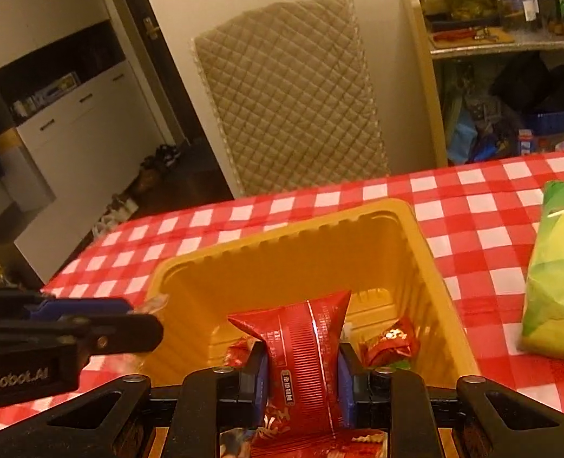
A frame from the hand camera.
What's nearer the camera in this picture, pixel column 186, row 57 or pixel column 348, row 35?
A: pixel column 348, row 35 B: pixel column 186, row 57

A: pixel column 348, row 35

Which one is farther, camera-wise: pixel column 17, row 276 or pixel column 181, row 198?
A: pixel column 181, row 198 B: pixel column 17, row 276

A: pixel column 181, row 198

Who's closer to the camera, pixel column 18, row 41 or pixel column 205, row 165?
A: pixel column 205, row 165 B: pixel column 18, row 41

B: pixel column 18, row 41

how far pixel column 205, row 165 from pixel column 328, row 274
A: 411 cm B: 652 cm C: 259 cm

C: 259 cm

